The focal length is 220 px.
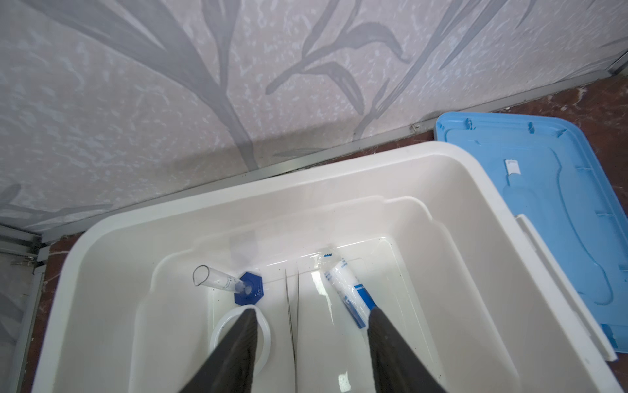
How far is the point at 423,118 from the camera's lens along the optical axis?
0.440 m

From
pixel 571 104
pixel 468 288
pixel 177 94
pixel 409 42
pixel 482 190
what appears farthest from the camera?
pixel 571 104

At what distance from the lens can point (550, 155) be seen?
14.77 inches

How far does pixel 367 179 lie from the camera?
7.72 inches

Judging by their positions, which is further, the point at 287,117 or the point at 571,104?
the point at 571,104

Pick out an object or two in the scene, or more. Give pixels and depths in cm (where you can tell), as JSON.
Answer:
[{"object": "clear cylinder", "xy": [220, 283]}, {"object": "metal tweezers", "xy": [294, 355], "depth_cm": 27.2}, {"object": "white bin", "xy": [442, 190], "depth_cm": 20.8}, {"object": "white cup", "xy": [266, 334], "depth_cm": 25.2}, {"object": "labelled bottle", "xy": [343, 289], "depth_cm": 27.5}]

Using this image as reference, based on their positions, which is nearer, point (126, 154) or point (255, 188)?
point (255, 188)

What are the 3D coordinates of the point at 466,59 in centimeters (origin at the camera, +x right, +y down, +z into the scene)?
(24.8, -20.5, 35.5)

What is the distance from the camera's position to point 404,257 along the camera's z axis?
305 millimetres

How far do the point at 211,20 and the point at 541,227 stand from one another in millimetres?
497

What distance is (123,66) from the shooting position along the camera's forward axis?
0.729ft

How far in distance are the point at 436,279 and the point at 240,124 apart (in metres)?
0.316

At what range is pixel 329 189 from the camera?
7.66 inches

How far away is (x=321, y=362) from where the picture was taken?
0.269 metres

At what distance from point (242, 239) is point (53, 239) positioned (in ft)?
1.264

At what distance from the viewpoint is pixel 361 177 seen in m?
0.190

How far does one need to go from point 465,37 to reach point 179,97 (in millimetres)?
400

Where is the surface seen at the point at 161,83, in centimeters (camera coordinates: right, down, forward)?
(-17.0, -11.7, 24.6)
